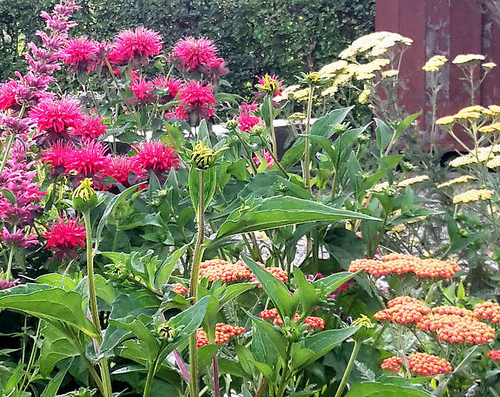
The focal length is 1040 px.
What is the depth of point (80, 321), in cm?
65.5
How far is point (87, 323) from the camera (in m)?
0.66
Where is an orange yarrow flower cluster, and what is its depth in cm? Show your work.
Position in the image: (438, 320)
Opposite edges: (376, 312), (494, 335)
Size in the image = sqrt((494 - 376)^2 + (335 - 312)^2) = 120 px
Physical size: about 8.9 cm
Depth = focal length * physical size / size in the image = 1040 * 8.9 / 120 = 77.1 cm
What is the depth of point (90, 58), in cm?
120.6
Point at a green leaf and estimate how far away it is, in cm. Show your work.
Position in the image: (282, 215)
Opposite edges: (221, 224), (376, 218)
Size in the image = sqrt((376 - 221)^2 + (224 - 218)^2) = 155 px
Physical size: about 9.7 cm
Depth = focal length * physical size / size in the image = 1040 * 9.7 / 155 = 65.1 cm
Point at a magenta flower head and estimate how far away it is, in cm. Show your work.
Position in the image: (198, 57)
Opposite edges: (174, 46), (228, 71)
Size in the image = sqrt((228 - 174)^2 + (71 - 46)^2) = 60 px
Physical size: about 6.9 cm
Depth = focal length * physical size / size in the image = 1040 * 6.9 / 60 = 119.6 cm
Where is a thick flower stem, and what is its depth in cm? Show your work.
Position in the image: (307, 141)
Opposite edges: (306, 188), (310, 85)
Size in the image = sqrt((310 - 306)^2 + (188 - 85)^2) = 103 px
Physical size: about 9.5 cm
Depth = focal length * physical size / size in the image = 1040 * 9.5 / 103 = 95.9 cm
